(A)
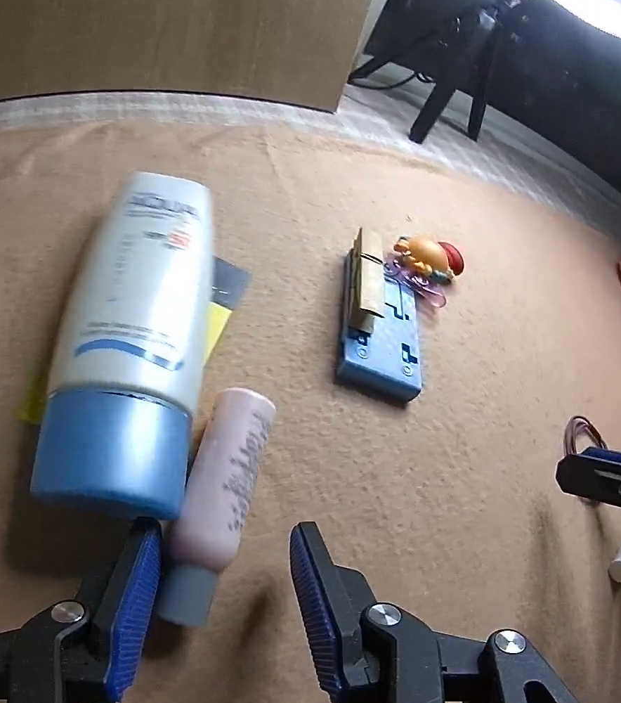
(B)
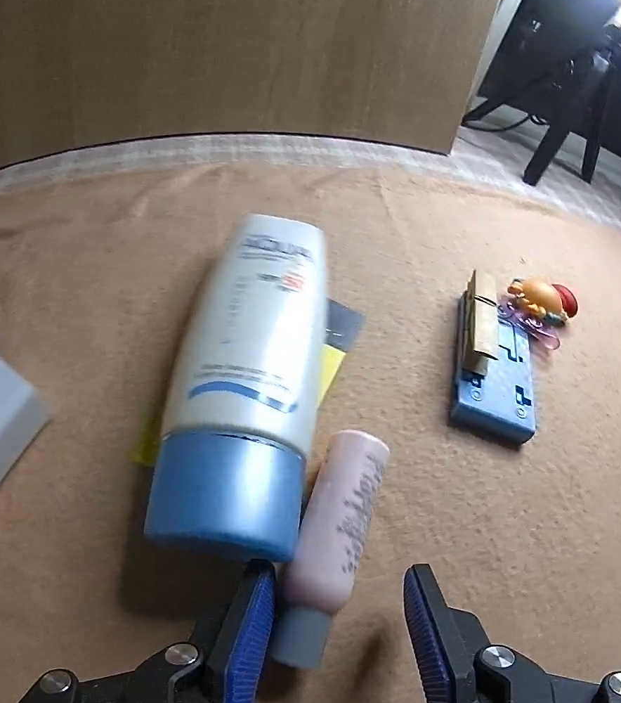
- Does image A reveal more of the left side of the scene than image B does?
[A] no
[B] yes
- A
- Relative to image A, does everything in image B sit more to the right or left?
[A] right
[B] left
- A
